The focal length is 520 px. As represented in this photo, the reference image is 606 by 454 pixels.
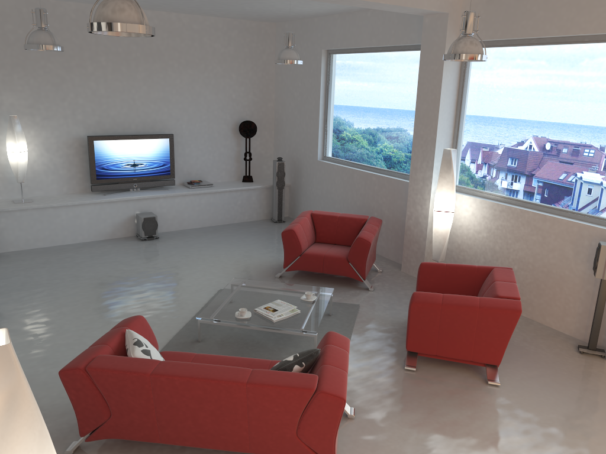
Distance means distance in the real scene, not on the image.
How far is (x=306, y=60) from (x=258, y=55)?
43.6 inches

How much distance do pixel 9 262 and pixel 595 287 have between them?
23.3ft

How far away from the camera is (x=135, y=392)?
324cm

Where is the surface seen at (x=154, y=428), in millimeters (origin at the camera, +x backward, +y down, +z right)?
(-3369, 1297, -955)

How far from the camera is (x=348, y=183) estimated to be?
8339mm

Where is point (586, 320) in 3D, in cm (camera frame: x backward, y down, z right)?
(-533, 95, 288)

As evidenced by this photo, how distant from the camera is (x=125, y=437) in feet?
11.3

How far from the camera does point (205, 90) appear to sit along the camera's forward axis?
915cm

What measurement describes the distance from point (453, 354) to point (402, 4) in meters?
3.69

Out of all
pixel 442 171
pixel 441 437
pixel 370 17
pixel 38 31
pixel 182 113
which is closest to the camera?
pixel 441 437

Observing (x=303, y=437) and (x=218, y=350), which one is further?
(x=218, y=350)

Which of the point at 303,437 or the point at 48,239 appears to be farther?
the point at 48,239

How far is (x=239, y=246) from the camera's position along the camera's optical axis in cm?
811

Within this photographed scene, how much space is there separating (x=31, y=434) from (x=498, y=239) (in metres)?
5.56

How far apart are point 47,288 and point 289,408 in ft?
14.2

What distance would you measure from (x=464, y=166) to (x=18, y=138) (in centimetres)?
612

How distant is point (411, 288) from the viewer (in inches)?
262

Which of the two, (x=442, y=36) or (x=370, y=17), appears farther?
(x=370, y=17)

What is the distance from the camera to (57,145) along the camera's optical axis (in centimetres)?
807

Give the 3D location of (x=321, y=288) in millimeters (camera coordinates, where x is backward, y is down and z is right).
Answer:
(-5773, 674, 205)

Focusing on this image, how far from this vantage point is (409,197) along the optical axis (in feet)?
22.8

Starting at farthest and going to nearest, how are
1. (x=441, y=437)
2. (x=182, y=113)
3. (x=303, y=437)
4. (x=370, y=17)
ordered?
(x=182, y=113), (x=370, y=17), (x=441, y=437), (x=303, y=437)

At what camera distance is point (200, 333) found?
16.6ft
